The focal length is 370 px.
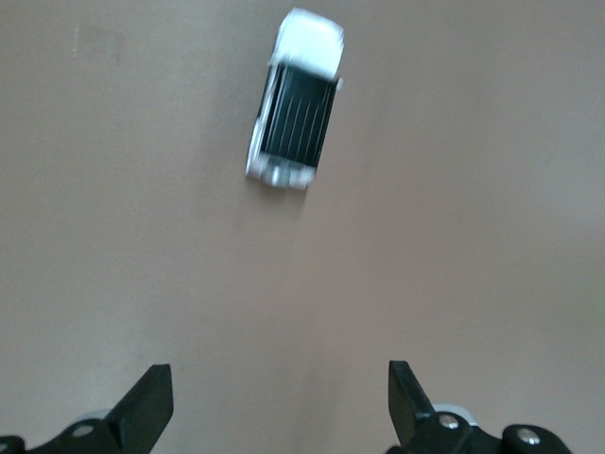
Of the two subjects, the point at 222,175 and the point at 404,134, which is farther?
the point at 404,134

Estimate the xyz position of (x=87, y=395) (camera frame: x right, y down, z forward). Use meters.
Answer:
(-0.165, 0.125, 0.275)

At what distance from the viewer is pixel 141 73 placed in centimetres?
27.0

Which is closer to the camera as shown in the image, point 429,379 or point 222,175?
point 222,175

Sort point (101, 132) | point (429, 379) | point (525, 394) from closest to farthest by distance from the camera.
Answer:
point (101, 132)
point (429, 379)
point (525, 394)

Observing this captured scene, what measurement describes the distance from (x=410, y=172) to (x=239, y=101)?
0.16m

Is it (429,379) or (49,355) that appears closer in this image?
(49,355)

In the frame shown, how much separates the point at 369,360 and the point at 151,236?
21.6 centimetres

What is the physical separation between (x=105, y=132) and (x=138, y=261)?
3.86 inches

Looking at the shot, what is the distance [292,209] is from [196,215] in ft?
0.25

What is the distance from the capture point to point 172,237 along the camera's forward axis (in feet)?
0.93

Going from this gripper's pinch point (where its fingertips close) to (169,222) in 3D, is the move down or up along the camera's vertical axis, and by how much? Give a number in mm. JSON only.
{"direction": "up", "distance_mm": 69}

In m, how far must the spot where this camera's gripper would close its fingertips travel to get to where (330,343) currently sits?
0.17

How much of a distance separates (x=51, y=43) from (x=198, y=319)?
0.739 feet

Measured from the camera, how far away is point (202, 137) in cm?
28.4

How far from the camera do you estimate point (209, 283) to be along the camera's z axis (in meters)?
0.29

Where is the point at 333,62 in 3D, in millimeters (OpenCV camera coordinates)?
(21, -126, 274)

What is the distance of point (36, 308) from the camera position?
0.863 feet

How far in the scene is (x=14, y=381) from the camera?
0.862 feet

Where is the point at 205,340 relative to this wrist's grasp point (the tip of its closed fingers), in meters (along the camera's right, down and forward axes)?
(-0.070, 0.026, 0.131)

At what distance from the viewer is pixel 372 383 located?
335 millimetres

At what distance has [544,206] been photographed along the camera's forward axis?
371 mm

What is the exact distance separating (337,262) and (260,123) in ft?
0.44

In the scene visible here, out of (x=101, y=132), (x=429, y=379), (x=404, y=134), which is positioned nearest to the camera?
(x=101, y=132)

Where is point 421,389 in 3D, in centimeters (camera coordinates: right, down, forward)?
(4.0, 5.4, 12.6)

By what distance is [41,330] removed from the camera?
10.43 inches

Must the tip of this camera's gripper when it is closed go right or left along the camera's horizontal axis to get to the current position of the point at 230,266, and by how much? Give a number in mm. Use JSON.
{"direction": "left", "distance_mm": 50}
